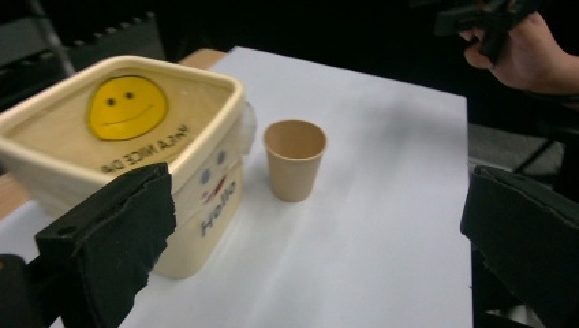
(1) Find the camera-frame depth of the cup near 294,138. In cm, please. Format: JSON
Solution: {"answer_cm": 37.5}
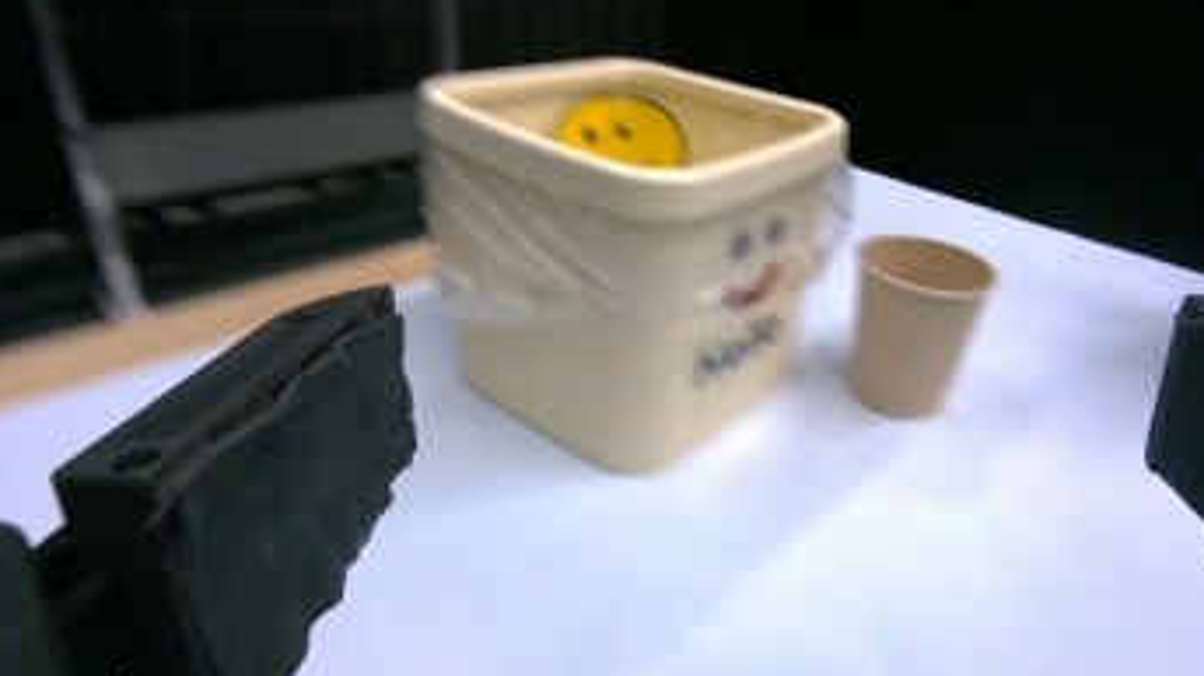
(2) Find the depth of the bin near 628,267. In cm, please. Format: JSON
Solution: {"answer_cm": 29.7}
